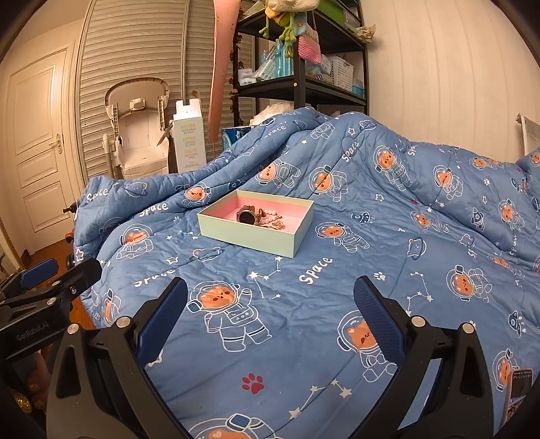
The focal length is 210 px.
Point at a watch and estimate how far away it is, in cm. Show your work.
Pixel: (246, 215)
Endpoints: (237, 212), (263, 217)
Size in pixels = √((263 - 237)² + (217 - 212)²) = 26 px
Physical size ≈ 5.5 cm
Depth = focal length · physical size / size in pixels = 210 · 5.5 / 26 = 44.4 cm
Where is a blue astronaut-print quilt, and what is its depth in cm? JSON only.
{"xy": [270, 349], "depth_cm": 18.8}
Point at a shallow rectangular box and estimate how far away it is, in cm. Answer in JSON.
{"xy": [218, 223], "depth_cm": 37.8}
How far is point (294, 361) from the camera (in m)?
0.17
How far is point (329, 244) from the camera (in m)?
0.37
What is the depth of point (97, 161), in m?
1.05
